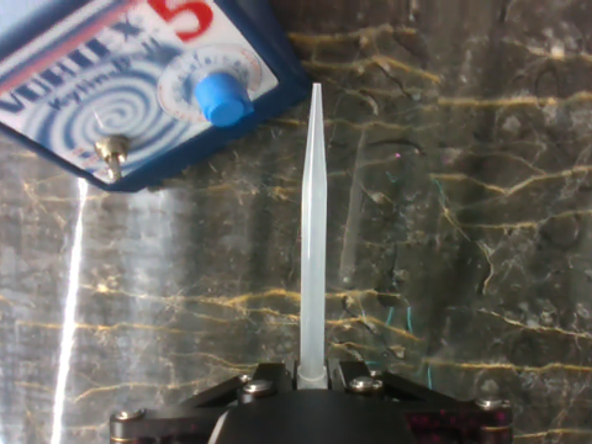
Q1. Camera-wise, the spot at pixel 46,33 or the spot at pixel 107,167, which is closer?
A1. spot at pixel 46,33

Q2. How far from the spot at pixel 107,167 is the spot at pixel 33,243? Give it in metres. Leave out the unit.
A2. 0.133

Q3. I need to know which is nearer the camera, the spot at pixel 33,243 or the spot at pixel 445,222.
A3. spot at pixel 445,222

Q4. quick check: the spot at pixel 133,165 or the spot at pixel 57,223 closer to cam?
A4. spot at pixel 133,165

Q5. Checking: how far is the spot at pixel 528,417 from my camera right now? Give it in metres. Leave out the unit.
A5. 0.314

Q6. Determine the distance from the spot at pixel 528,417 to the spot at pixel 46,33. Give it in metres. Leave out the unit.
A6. 0.305

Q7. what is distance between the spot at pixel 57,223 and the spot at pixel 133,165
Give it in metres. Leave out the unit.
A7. 0.099

